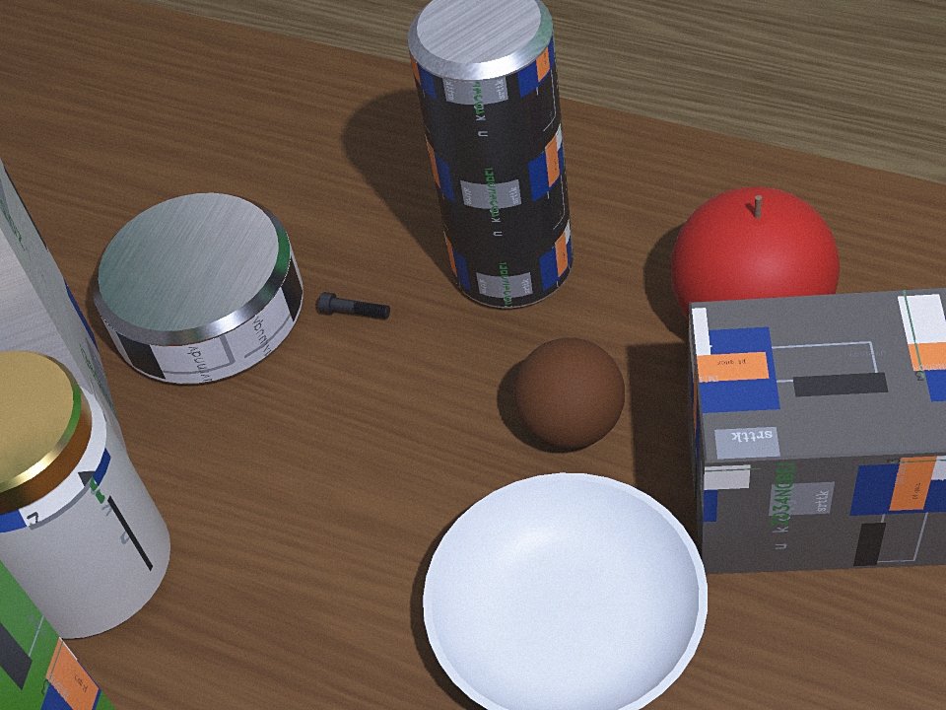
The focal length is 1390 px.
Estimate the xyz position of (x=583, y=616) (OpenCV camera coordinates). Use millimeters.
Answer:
(40, 93, 496)

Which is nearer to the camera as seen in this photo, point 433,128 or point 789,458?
point 789,458

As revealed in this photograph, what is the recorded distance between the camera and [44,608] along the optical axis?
49.4cm

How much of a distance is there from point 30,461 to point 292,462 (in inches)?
5.21

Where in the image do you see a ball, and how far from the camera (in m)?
(569, 392), 0.513 m

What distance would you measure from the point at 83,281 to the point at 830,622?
0.358 m

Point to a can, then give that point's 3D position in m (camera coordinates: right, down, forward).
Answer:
(495, 145), at (0.008, -0.077, 0.513)

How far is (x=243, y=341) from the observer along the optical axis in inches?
22.46

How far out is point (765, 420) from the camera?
17.83 inches

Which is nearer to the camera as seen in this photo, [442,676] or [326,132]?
[442,676]

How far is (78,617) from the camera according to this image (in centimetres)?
50.1

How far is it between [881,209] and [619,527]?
19.9cm

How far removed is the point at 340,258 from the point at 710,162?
173 millimetres

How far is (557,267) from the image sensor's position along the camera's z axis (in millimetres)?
580

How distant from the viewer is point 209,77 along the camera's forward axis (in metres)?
0.708

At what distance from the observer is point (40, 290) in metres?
0.498

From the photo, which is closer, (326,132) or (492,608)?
(492,608)

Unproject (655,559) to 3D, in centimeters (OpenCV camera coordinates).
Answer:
(6.6, 7.3, 50.0)

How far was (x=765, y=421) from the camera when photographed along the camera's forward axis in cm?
45.3
